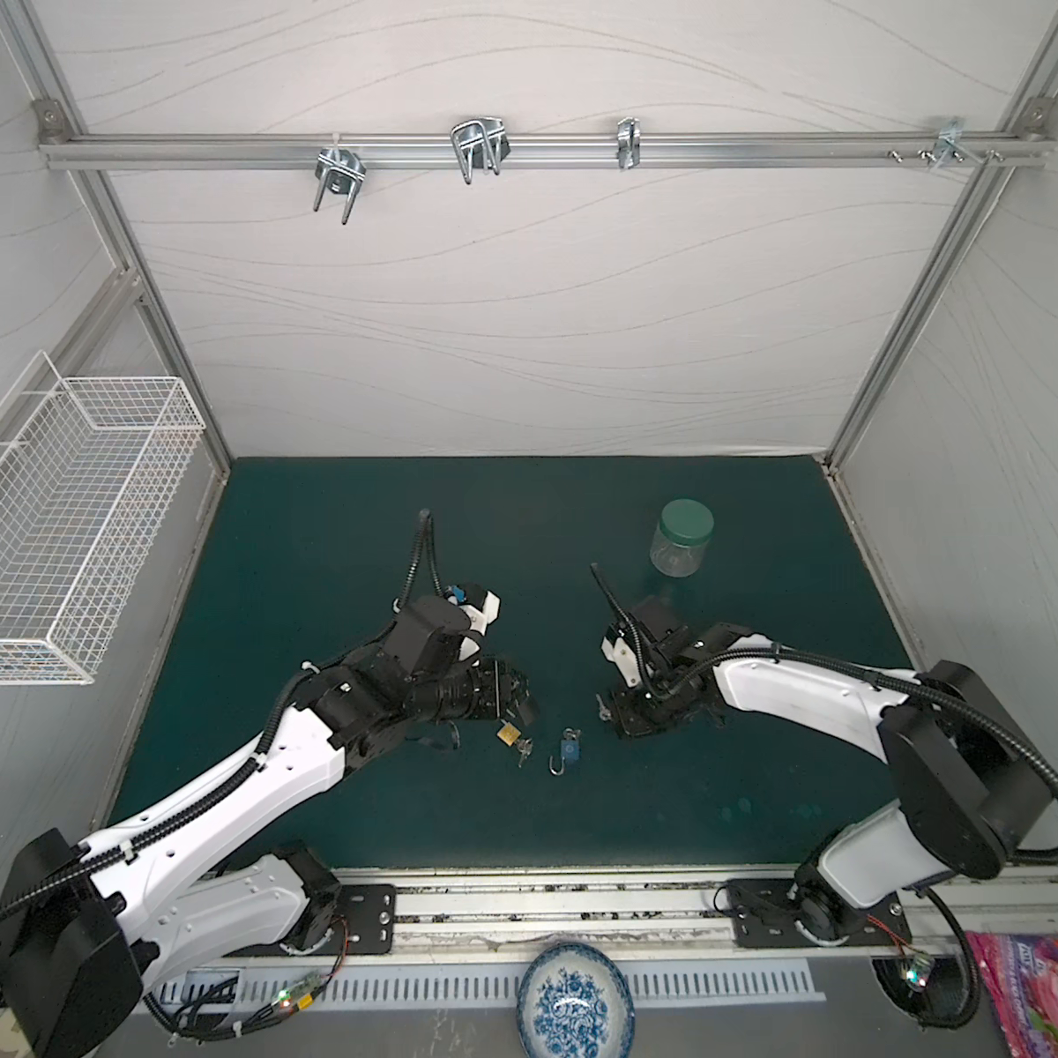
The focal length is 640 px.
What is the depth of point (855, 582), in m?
1.093
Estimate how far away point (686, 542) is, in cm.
102.3
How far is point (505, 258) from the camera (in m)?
0.955
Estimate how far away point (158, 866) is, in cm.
42.6
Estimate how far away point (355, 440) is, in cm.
122.3
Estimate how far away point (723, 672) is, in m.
0.627
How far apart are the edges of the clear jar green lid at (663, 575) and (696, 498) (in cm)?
14.7
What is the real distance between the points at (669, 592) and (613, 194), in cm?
62.9
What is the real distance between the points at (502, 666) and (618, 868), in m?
0.338
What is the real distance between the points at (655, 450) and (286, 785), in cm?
99.7
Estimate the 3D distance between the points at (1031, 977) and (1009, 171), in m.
0.971
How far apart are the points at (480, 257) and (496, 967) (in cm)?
91.9
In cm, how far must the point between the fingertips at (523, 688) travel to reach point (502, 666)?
10.6
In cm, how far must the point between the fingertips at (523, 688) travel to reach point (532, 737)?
15.8
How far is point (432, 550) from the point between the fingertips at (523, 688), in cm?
20.6
